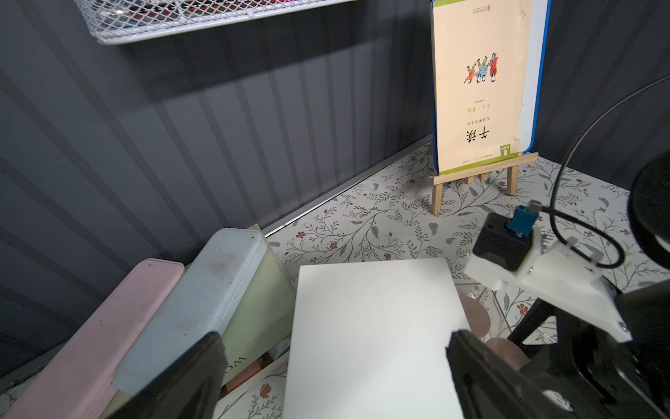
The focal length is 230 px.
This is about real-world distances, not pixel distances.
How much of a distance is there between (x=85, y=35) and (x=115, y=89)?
5.1 centimetres

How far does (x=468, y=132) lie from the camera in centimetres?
42.9

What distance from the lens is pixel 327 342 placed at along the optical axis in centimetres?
21.5

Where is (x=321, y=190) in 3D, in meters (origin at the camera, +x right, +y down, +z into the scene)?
(-0.034, -0.044, 0.593)

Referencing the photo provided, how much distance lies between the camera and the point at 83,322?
0.402m

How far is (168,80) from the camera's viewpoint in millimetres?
312

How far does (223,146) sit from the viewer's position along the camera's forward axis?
1.308 ft

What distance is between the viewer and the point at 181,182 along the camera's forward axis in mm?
388

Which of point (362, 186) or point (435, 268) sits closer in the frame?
point (435, 268)

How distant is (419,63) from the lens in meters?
0.567

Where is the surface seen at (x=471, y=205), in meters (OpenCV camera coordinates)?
(0.294, -0.006, 0.506)

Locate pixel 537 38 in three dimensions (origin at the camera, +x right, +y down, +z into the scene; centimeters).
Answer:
(34.6, -27.3, 40.1)

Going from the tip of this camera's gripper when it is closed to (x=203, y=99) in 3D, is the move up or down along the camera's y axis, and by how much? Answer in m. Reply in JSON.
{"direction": "up", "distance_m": 0.201}

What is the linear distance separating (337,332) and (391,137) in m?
0.543

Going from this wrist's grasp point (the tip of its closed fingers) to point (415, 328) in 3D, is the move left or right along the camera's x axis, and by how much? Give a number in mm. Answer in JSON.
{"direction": "right", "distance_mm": 74}

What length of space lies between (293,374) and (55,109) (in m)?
0.373

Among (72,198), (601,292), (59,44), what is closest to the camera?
(601,292)

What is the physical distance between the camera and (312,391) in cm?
19.1

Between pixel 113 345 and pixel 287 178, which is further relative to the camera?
pixel 287 178

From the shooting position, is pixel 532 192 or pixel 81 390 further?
pixel 532 192

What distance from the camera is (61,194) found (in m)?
0.306

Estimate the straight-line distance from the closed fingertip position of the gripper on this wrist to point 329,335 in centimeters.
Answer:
13.7

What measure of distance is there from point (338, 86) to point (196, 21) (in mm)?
305

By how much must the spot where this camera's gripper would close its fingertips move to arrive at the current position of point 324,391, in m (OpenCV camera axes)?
(-0.008, 0.088, 0.096)

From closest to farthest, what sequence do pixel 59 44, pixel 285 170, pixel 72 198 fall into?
1. pixel 59 44
2. pixel 72 198
3. pixel 285 170

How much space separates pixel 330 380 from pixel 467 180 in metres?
0.482

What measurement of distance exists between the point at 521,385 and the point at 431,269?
0.196 meters
